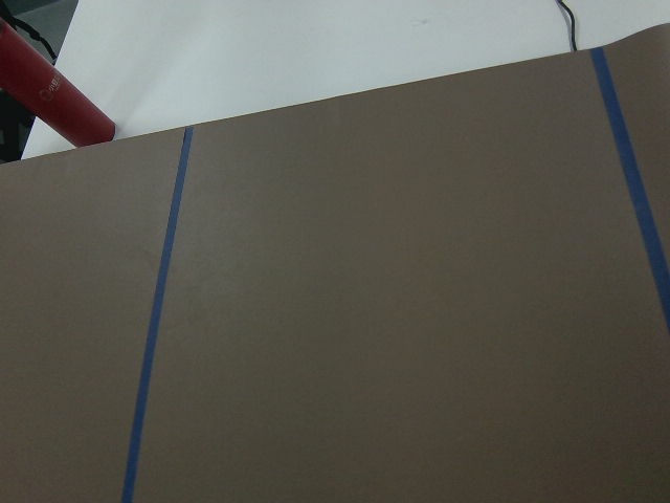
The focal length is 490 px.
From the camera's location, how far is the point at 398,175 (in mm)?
428

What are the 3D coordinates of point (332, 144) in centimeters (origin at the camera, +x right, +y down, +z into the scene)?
(-0.3, -10.5, 46.4)

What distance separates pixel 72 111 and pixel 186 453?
0.533m

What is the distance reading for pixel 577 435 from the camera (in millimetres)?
308

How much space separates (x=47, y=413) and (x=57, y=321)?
0.087m

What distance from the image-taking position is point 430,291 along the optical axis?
374mm

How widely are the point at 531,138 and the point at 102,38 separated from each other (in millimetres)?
783

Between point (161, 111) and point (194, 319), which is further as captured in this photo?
point (161, 111)

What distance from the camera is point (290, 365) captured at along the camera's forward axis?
0.382 meters

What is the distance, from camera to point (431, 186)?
41.3cm

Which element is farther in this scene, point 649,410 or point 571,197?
point 571,197

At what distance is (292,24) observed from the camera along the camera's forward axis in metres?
0.723

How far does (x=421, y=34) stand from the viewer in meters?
0.641

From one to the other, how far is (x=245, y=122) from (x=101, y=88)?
16.67 inches

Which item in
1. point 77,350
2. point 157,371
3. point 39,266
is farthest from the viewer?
point 39,266

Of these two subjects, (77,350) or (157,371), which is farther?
(77,350)

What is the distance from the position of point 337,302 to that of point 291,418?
9.5cm

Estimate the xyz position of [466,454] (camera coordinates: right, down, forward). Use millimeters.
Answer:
(86, 132, 322)

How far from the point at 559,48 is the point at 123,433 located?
23.91 inches

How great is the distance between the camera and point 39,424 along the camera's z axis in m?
0.427

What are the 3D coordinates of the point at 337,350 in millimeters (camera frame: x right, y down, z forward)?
(2, 74, 376)

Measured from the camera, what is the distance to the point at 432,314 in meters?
0.366

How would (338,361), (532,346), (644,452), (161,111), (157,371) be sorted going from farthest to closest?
(161,111)
(157,371)
(338,361)
(532,346)
(644,452)
